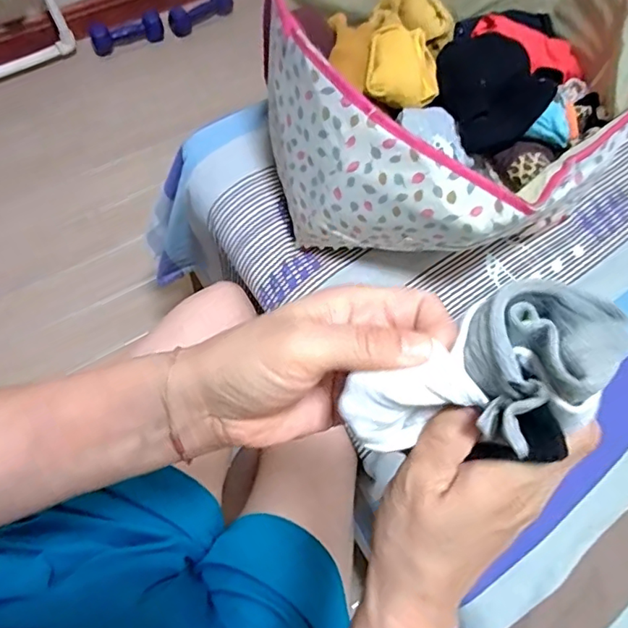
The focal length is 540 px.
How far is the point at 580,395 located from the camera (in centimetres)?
20.3

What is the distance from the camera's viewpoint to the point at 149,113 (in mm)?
1433

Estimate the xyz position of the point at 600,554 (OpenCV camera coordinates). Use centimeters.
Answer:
(29.2, 24.6, 54.7)

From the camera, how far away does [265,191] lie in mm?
703

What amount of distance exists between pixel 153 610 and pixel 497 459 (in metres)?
0.31

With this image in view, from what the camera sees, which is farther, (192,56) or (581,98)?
(192,56)

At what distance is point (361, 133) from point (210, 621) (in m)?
0.43

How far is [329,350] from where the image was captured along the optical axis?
0.676ft

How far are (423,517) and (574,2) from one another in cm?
73.0

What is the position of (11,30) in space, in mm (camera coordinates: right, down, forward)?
(-834, -782, 1479)

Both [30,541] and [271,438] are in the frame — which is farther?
[30,541]

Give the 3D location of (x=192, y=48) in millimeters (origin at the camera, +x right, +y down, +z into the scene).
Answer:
(-347, -759, 1532)

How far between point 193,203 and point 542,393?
1.938ft

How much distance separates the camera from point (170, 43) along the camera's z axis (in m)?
1.60

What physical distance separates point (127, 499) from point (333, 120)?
1.329 ft

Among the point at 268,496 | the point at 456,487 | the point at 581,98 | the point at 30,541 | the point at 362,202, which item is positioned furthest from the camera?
the point at 581,98

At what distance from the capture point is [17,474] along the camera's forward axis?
265 millimetres

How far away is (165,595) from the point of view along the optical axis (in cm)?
42.0

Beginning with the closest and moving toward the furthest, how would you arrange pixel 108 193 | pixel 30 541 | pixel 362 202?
pixel 30 541 < pixel 362 202 < pixel 108 193

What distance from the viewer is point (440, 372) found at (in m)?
0.21

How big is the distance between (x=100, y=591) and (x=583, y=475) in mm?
485

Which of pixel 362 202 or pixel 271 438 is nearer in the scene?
pixel 271 438

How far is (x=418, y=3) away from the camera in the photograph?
2.026 feet
